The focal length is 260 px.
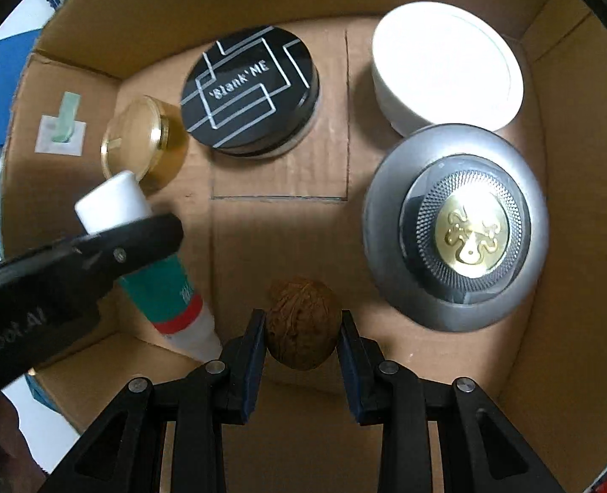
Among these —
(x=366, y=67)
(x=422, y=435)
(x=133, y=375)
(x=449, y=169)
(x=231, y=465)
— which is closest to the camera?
(x=422, y=435)

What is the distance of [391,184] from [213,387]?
80 mm

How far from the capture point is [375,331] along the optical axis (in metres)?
0.136

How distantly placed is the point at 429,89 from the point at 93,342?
28.8cm

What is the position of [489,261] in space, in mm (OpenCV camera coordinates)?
(58, 4, 66)

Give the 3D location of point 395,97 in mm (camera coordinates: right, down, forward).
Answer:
(34, -55, 81)

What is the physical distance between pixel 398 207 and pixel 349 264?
67 mm

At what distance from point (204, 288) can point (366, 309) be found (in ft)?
0.337

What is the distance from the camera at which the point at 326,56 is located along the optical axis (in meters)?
0.120

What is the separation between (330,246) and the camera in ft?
0.452

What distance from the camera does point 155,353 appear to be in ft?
0.574

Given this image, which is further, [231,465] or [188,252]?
[188,252]

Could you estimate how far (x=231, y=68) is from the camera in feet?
0.351

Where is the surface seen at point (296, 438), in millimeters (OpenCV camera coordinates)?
(-4, 102, 111)

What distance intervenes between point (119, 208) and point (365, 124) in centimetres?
12.4

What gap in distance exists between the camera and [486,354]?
0.389 feet

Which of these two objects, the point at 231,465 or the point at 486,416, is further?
the point at 231,465

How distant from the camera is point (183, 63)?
0.142m

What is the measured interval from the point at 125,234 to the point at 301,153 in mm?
96

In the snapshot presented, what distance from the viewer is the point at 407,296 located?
3.01 inches

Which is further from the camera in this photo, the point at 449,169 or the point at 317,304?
the point at 317,304

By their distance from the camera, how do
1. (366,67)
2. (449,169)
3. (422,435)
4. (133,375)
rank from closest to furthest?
(422,435) < (449,169) < (366,67) < (133,375)

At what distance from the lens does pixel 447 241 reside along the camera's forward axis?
2.70 inches
